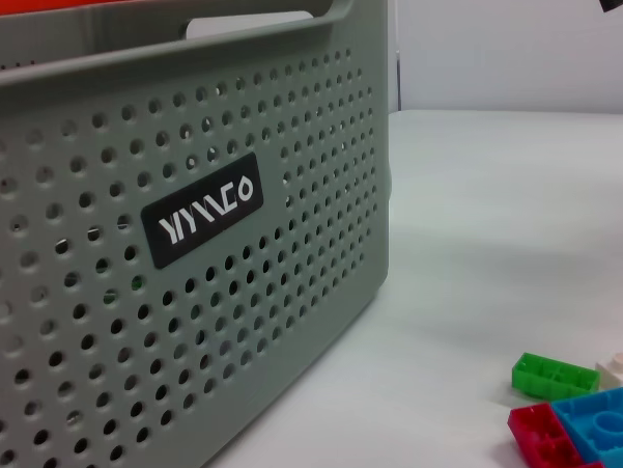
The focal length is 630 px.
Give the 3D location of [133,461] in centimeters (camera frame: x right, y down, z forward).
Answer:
(-5.9, 7.5, 20.9)

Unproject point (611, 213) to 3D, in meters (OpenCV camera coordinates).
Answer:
(0.216, -0.015, 0.462)

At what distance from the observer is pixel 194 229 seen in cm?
21.4

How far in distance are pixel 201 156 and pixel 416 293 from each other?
0.199 metres

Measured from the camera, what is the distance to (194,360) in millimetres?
224

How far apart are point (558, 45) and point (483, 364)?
58.2cm

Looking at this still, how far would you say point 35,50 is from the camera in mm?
416

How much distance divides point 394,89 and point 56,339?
0.749 m

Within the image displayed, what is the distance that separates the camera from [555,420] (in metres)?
0.239

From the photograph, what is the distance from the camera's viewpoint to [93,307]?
0.611 ft

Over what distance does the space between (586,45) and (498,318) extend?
0.534 meters

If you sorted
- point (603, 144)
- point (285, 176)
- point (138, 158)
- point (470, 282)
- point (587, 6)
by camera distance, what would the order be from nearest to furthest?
point (138, 158) → point (285, 176) → point (470, 282) → point (603, 144) → point (587, 6)

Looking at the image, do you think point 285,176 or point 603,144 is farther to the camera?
point 603,144

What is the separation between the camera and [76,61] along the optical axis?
164 mm

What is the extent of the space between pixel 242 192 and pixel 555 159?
44.7cm

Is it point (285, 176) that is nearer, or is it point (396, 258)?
point (285, 176)

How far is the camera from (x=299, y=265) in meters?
0.274

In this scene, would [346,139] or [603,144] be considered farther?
[603,144]

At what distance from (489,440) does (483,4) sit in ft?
2.159

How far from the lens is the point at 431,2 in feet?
2.665

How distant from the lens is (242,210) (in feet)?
0.766

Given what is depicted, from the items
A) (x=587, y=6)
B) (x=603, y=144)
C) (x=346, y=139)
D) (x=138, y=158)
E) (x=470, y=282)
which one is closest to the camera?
(x=138, y=158)

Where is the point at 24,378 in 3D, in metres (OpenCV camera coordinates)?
(-0.078, 0.039, 0.173)
